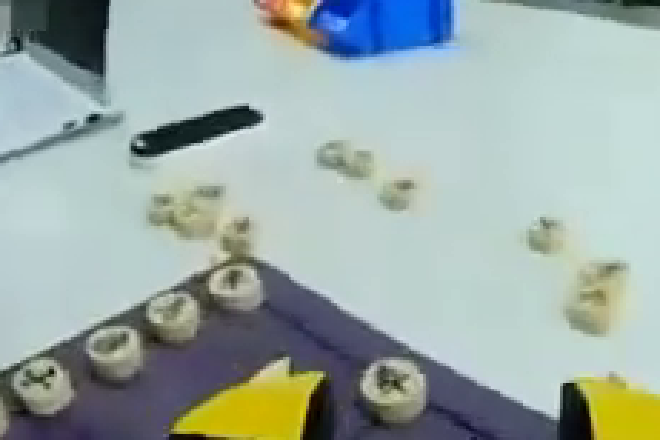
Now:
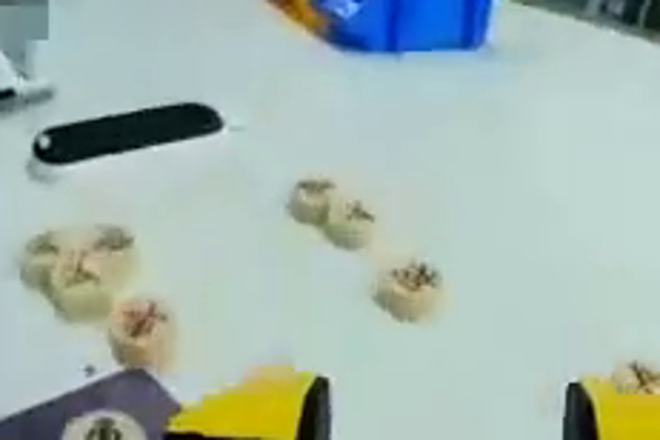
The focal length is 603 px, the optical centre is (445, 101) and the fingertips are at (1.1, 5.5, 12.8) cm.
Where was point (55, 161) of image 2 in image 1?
[150, 155]
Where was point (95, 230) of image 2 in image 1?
[194, 187]
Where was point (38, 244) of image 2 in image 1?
[156, 199]
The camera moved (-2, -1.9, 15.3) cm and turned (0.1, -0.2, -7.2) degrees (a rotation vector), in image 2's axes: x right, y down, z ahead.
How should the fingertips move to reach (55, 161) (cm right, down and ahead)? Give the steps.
In image 1: (150, 155)
Lens distortion: too large to triangulate
Depth ≈ 26.7 cm
Right of the camera ≈ -20.4 cm
Down from the camera ≈ 3.2 cm
Offset = (right, down, depth) − fingertips = (-20.4, 3.2, 26.7) − (1.1, 5.5, 12.8) = (-21.5, -2.3, 13.9) cm
Between the fingers? no
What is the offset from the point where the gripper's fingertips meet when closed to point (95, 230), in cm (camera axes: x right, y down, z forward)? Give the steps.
In image 1: (194, 187)
Lens distortion: too large to triangulate
Depth ≈ 22.7 cm
Right of the camera ≈ -15.3 cm
Down from the camera ≈ 5.6 cm
Offset = (right, down, depth) − fingertips = (-15.3, 5.6, 22.7) − (1.1, 5.5, 12.8) = (-16.4, 0.1, 9.9) cm
Between the fingers? no
